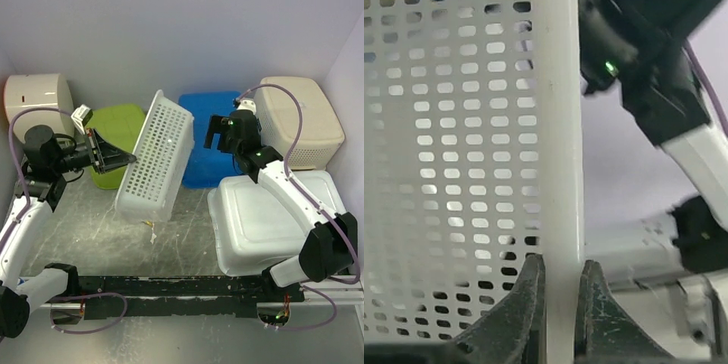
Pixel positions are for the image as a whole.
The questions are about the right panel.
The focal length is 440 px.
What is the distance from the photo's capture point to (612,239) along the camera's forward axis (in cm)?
59.8

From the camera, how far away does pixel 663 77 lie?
0.362 meters

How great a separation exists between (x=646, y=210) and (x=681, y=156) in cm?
47.6

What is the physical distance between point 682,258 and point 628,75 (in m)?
0.281

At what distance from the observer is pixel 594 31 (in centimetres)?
34.3

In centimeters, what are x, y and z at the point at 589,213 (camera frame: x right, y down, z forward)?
(9.3, 6.7, 91.9)

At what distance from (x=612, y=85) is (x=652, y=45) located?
0.046 meters

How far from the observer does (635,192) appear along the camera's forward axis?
877 millimetres

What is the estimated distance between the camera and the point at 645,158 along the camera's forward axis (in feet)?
2.784

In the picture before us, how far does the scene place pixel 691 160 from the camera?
1.412 ft

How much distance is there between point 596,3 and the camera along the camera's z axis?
340 millimetres

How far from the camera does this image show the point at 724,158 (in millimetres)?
430

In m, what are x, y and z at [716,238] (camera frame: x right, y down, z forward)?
(0.210, 0.069, 0.519)

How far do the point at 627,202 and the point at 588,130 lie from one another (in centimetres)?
16.7
